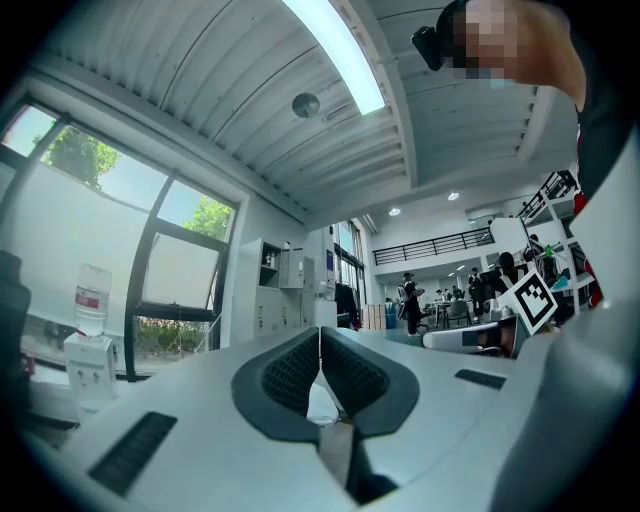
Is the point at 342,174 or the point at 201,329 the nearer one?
the point at 201,329

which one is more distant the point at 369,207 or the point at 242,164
the point at 369,207

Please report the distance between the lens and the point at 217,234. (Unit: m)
about 1.83 metres

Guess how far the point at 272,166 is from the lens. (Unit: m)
about 1.93 metres

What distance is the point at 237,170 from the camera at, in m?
about 1.73 metres

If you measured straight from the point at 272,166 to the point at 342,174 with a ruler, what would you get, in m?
about 1.05 metres

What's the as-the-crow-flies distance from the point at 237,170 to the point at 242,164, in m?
about 0.15 metres

